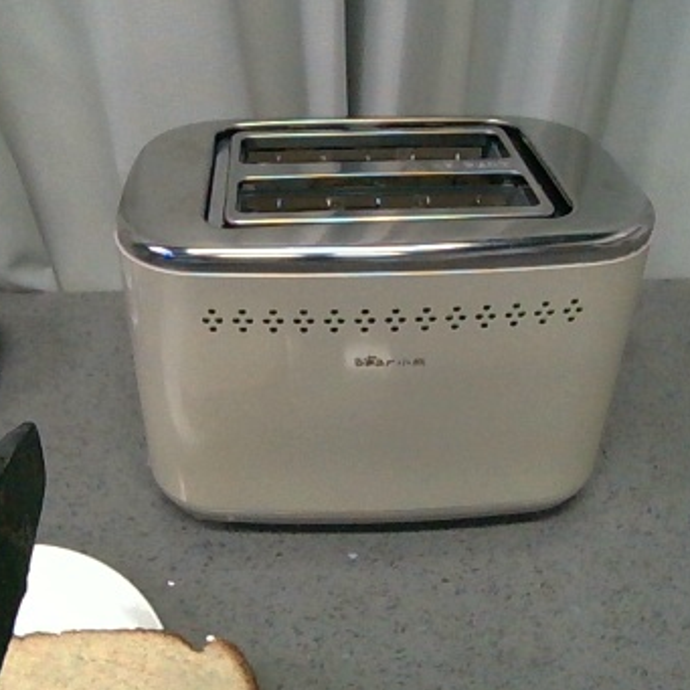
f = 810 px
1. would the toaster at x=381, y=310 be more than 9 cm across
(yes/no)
Yes
